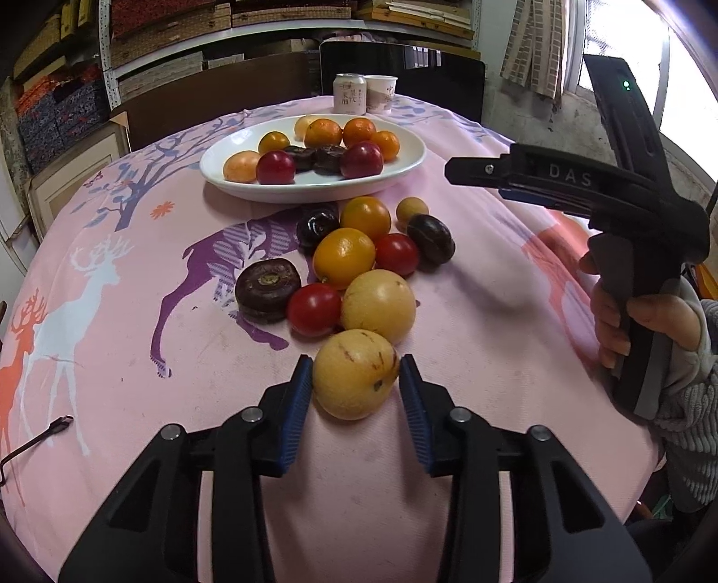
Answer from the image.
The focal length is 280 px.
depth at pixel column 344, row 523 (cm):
9.1
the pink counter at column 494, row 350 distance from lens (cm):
14.8
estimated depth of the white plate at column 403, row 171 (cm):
21.9
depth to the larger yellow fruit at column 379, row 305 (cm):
13.1
